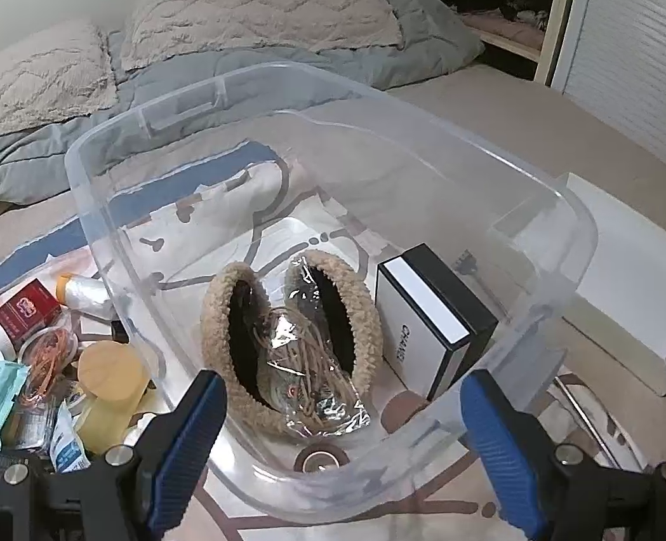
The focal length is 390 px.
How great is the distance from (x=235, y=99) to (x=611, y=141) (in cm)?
84.4

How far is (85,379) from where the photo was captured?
11.52 inches

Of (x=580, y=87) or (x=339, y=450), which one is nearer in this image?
(x=339, y=450)

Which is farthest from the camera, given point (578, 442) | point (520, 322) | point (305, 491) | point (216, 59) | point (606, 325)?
point (216, 59)

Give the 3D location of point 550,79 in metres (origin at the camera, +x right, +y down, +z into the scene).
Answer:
(0.592, -0.527, 0.858)

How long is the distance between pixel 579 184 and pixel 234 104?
0.537 meters

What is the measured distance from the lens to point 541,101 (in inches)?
32.00

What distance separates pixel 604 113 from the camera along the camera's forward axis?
2.573 feet

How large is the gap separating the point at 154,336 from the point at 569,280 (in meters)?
0.205

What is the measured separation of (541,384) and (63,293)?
0.462 metres

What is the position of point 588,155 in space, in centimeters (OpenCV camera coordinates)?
(53.5, -24.4, 66.9)

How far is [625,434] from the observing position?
0.263 metres

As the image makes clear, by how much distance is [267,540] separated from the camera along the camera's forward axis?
24.9cm

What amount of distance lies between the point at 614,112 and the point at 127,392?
3.769ft

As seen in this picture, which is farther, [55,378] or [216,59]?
[216,59]

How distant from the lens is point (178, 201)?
1.668 ft

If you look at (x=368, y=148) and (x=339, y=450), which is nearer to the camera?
(x=339, y=450)

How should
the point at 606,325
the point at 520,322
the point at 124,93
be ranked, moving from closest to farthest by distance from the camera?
the point at 520,322 < the point at 606,325 < the point at 124,93

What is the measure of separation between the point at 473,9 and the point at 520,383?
50.73 inches

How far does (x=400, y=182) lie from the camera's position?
1.138 ft

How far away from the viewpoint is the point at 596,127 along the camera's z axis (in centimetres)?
75.8

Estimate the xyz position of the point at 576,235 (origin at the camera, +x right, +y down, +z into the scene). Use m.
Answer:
(0.143, -0.021, 0.198)

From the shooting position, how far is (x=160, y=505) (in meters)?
0.062
